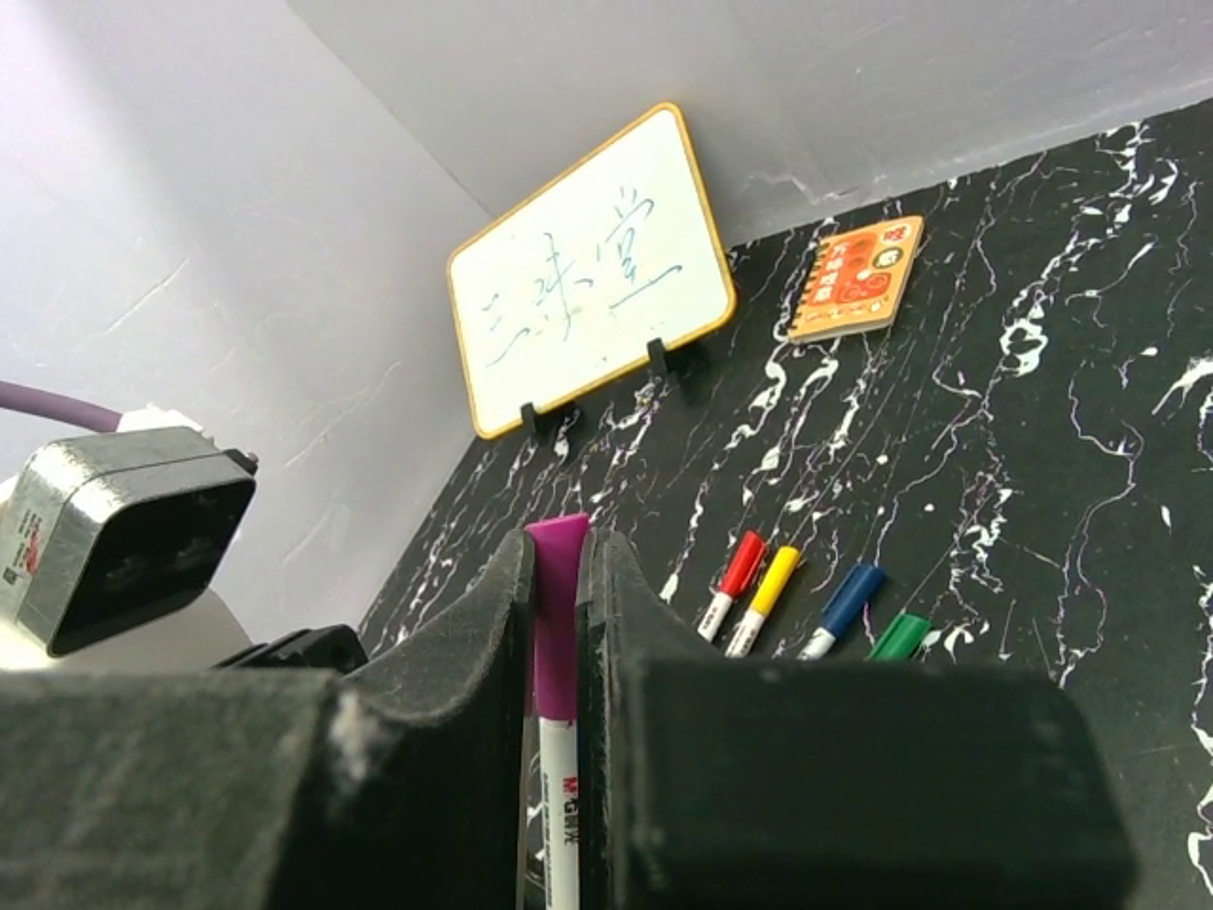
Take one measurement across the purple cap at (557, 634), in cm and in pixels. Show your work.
Actual span ≈ 4.1 cm
Edges: (557, 518), (557, 719)
Span in the image = 719 − 518 = 201 px
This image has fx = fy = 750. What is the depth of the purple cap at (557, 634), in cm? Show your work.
Depth = focal length × actual span / span in the image = 750 × 4.1 / 201 = 15.3 cm
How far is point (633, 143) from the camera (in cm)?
64.9
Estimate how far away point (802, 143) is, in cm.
60.7
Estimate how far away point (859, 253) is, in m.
0.542
